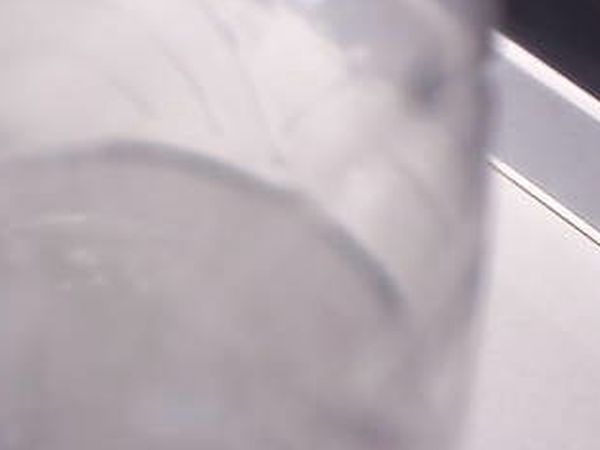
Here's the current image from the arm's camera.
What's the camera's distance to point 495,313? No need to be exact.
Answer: 38 cm.
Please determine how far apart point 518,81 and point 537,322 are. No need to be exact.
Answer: 14 cm.
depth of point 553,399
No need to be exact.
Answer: 35 cm.
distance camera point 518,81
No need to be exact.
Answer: 46 cm.
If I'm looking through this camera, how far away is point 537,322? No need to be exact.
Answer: 39 cm.
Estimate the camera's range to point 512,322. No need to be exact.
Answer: 38 cm.
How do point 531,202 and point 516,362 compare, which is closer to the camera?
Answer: Point 516,362.
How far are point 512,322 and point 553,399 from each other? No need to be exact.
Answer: 4 cm.
